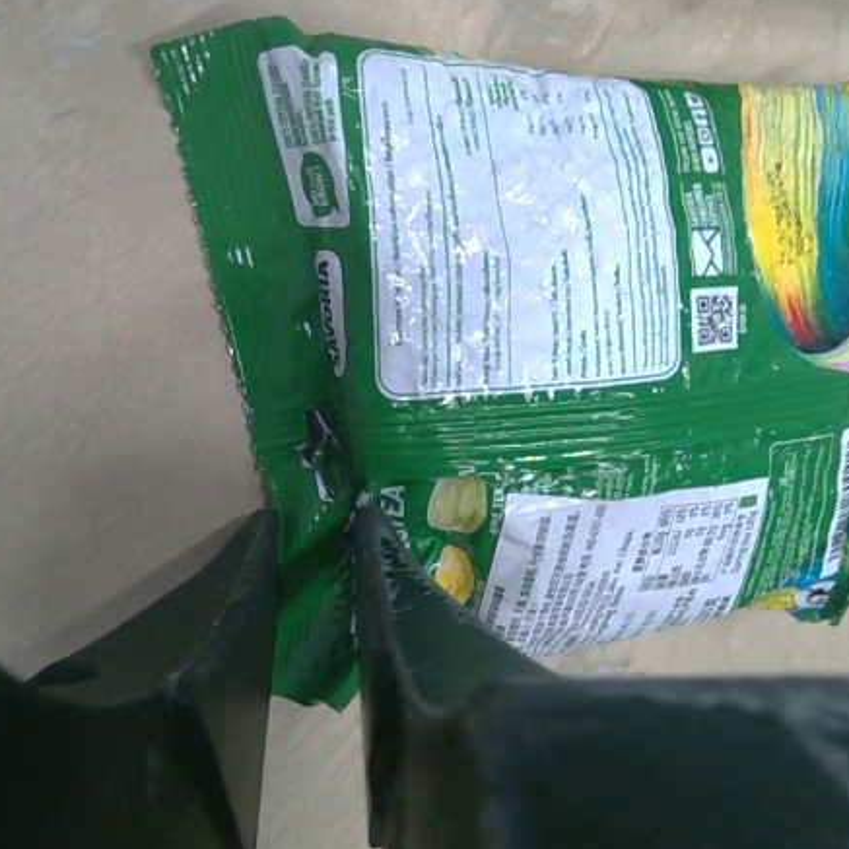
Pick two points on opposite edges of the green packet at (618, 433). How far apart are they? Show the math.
Actual size: about 11.2 cm
Opposite edges: (556, 73), (652, 630)
Apparent size = sqrt((652 - 556)^2 + (630 - 73)^2) = 565 px
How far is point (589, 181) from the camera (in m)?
0.129
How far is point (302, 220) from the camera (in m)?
0.124
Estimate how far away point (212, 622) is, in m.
0.089
